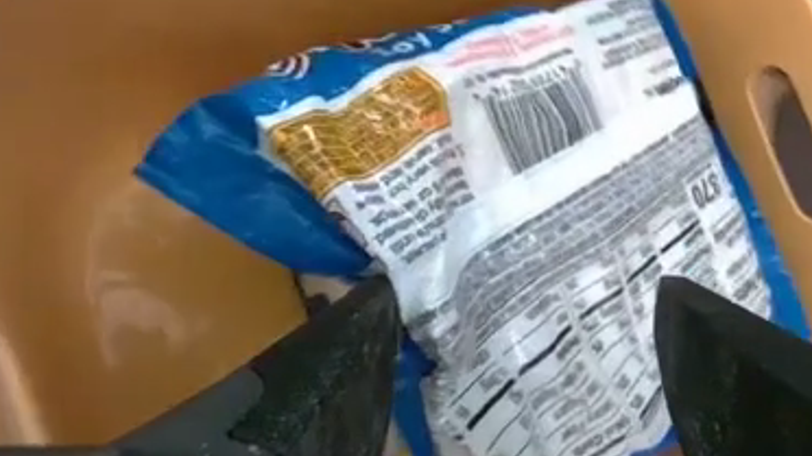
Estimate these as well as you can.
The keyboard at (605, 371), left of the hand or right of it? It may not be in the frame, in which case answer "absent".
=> absent
How far the fingers are from the blue-white noodle packet at (562, 217) (mm)? It may not be in the frame, in which case answer "absent".
=> 35 mm
